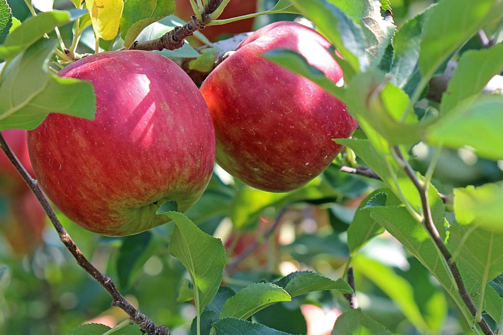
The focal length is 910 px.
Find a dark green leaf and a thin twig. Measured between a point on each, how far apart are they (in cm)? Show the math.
Dark green leaf: pixel (198, 256), depth ~ 41.1 cm
Thin twig: pixel (442, 245), depth ~ 34.4 cm
Gap across the image ~ 9.9 cm
Depth gap = 41.1 - 34.4 = 6.7 cm
Distance = sqrt(gap across the image**2 + depth gap**2) = sqrt(9.9**2 + 6.7**2) = 12.0 cm
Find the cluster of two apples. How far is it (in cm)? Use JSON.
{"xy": [189, 132], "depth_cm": 40.2}
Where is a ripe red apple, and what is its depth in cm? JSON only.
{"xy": [126, 145], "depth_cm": 38.8}
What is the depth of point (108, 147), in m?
0.387
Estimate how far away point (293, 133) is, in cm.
43.3
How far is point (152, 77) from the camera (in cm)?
40.3
